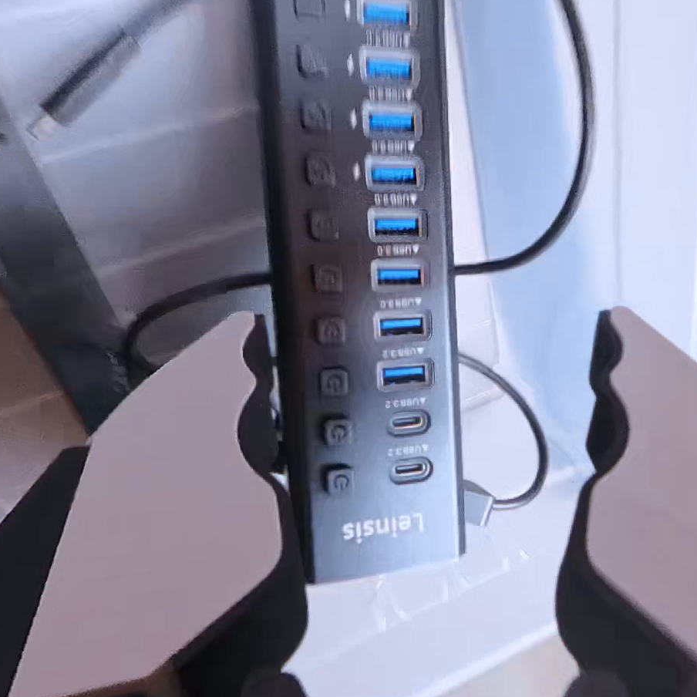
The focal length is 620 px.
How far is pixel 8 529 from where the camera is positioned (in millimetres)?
83

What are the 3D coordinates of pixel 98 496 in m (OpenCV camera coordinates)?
(-0.031, 0.019, 0.086)

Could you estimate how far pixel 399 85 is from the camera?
16.5cm

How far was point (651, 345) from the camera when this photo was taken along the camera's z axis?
0.10 meters

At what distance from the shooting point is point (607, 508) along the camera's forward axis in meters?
0.08

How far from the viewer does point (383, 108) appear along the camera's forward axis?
0.17m

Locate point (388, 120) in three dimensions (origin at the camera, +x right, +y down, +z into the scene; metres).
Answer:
(0.012, -0.061, 0.165)

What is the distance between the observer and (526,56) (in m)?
0.21

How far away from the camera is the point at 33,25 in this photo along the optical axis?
175mm

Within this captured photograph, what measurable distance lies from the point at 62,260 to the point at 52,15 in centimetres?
6.5

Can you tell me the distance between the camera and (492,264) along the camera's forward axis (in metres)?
0.20

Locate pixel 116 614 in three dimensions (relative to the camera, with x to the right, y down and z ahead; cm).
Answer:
(-2.4, 2.9, 7.1)

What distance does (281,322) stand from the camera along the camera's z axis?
0.17m
